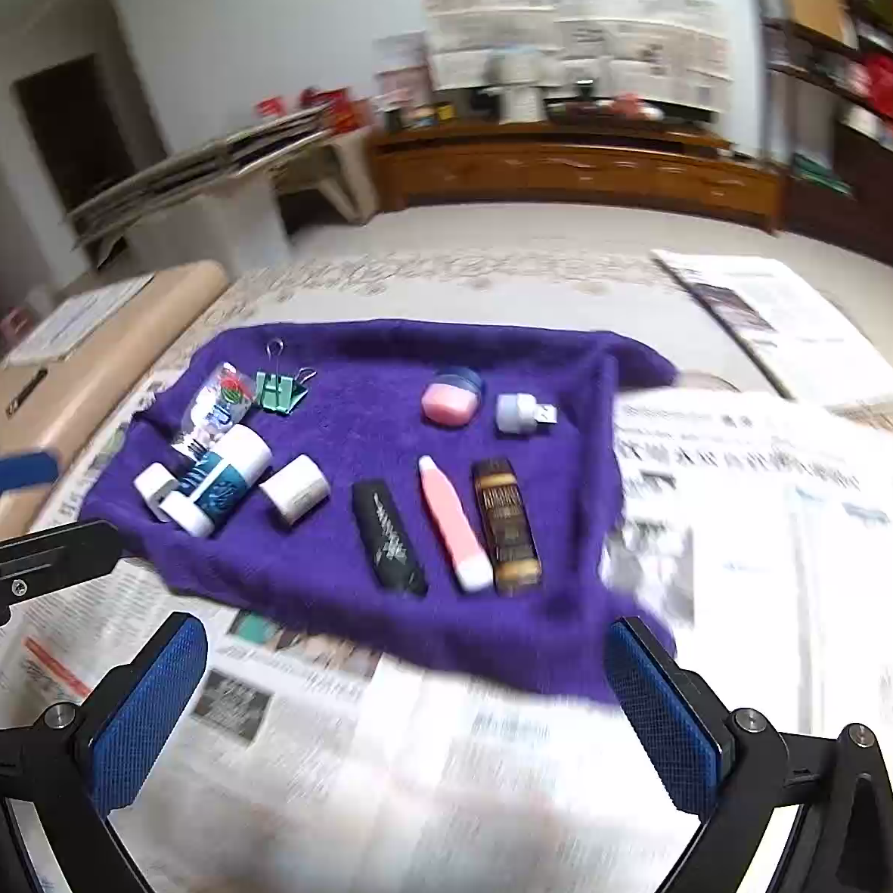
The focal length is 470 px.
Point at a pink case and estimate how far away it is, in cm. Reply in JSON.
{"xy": [451, 400], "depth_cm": 28.9}
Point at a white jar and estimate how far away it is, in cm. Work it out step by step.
Pixel: (296, 488)
Edges: (272, 508), (321, 471)
Apparent size = √((321 − 272)² + (508 − 471)²) = 61 px
Real size ≈ 3.4 cm
Depth = focal length × real size / apparent size = 470 × 3.4 / 61 = 26.2 cm
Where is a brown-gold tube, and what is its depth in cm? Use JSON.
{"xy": [506, 528], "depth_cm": 22.9}
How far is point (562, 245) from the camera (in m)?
1.387
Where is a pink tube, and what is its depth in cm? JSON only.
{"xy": [455, 525], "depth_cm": 23.5}
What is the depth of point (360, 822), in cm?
16.3
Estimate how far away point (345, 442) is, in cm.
30.7
